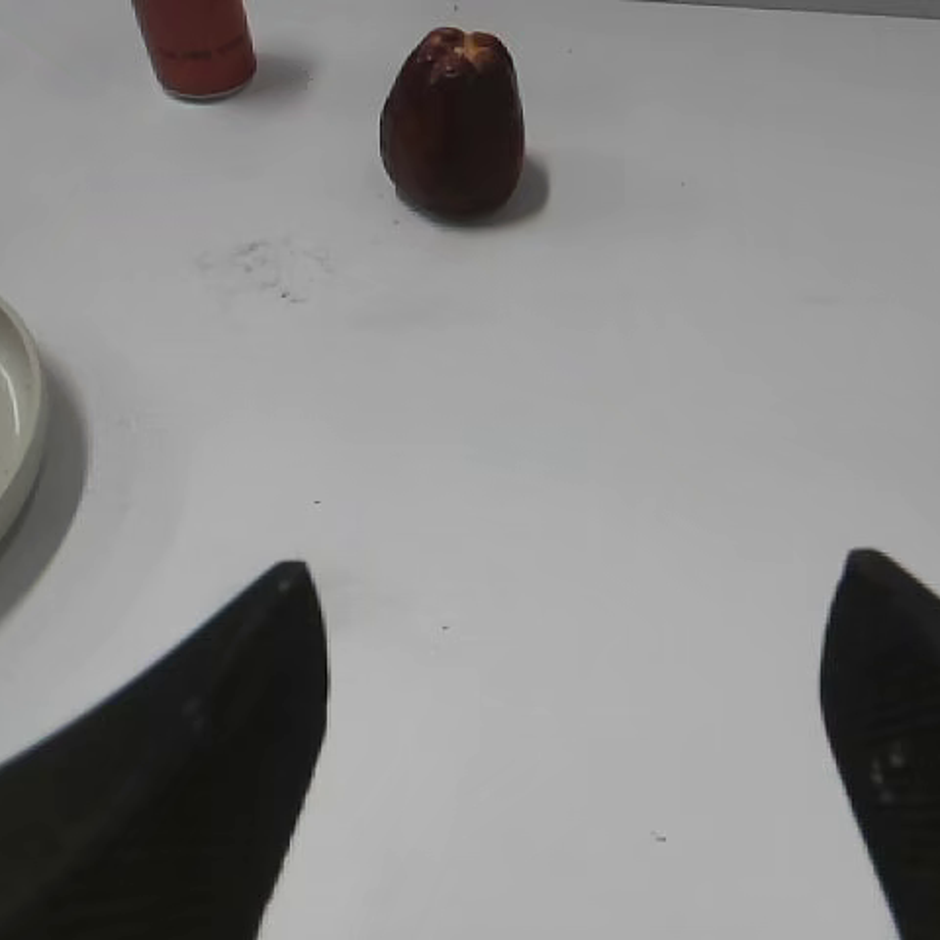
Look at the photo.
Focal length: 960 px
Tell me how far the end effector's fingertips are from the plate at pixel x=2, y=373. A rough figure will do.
approx 36 centimetres

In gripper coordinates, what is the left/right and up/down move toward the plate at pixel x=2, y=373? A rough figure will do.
23 centimetres to the left; 6 centimetres down

